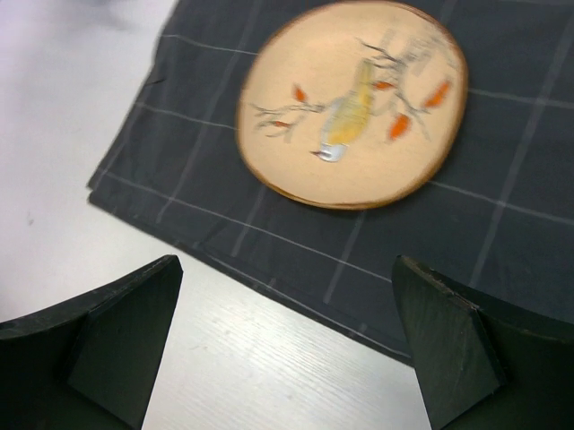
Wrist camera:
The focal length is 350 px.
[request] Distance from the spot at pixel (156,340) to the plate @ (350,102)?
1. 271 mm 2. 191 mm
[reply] 1
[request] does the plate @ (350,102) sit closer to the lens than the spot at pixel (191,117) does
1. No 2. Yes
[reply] 2
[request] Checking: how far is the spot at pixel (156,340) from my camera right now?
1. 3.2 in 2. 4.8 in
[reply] 2
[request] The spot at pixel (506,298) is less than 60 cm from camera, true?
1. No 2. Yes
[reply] 2
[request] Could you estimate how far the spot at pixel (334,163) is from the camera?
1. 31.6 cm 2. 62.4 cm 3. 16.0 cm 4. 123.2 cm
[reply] 1
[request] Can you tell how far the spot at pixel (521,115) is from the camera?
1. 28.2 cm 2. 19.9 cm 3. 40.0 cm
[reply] 1
